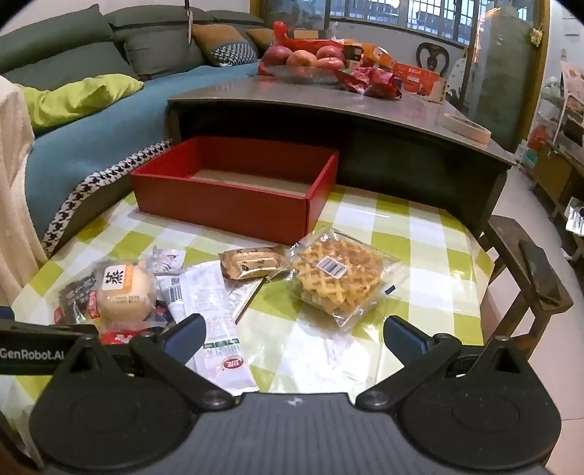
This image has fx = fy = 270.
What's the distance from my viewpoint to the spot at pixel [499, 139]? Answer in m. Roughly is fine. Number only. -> 2.0
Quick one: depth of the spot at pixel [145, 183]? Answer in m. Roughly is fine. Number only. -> 0.4
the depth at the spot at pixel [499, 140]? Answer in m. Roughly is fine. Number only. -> 2.0
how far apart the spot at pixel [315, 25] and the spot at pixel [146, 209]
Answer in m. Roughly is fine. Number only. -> 3.5
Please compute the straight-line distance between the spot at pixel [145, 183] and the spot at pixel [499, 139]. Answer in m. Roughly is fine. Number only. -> 3.1
